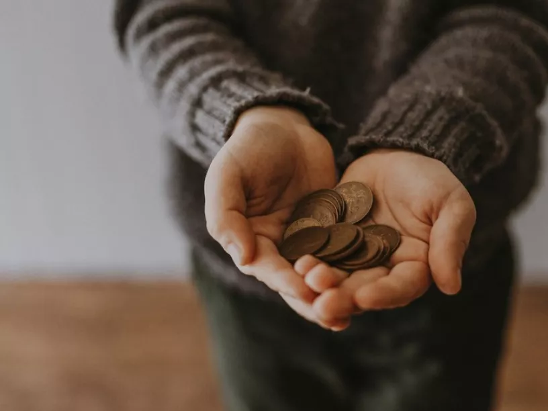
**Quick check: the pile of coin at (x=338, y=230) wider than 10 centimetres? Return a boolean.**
false

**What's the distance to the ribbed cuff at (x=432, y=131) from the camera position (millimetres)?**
approximately 608 millimetres

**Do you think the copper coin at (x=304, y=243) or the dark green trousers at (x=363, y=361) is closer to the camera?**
the copper coin

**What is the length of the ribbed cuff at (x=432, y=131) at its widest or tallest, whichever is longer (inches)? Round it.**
approximately 4 inches

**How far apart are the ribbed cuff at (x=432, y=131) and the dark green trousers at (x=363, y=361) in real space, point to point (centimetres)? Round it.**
approximately 23 centimetres

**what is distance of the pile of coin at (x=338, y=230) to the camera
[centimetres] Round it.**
approximately 58 centimetres

